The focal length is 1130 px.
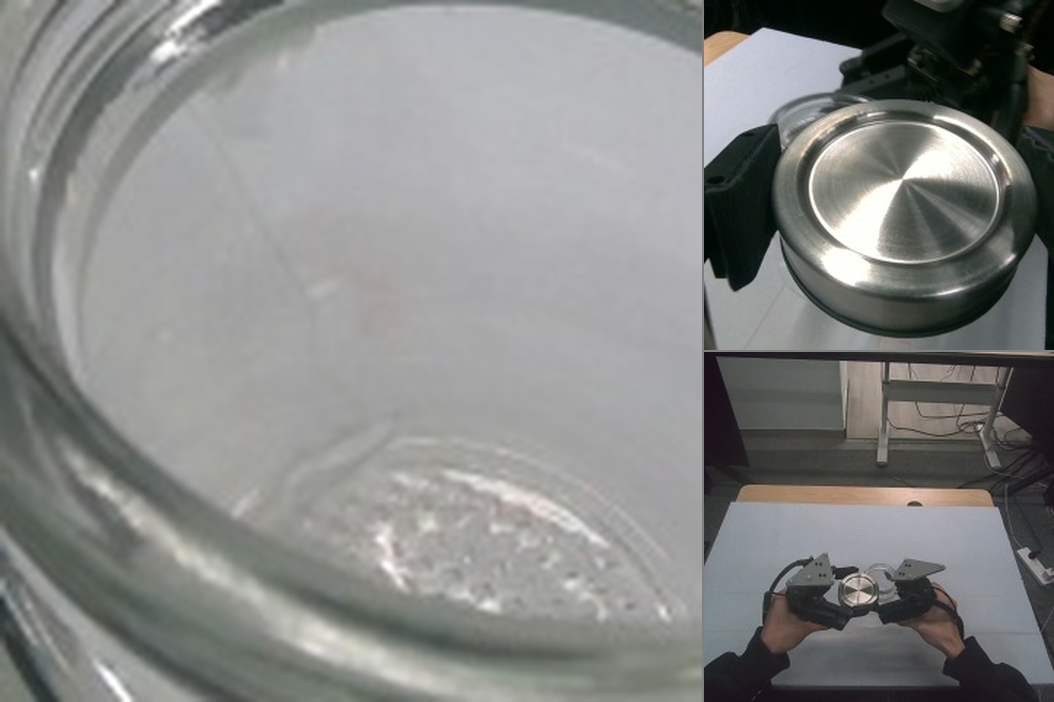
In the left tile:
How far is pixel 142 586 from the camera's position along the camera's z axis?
0.072 m

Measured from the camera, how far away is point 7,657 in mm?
74

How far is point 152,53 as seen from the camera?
14.5cm

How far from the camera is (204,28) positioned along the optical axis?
0.149 metres

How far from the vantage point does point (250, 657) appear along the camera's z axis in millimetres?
70
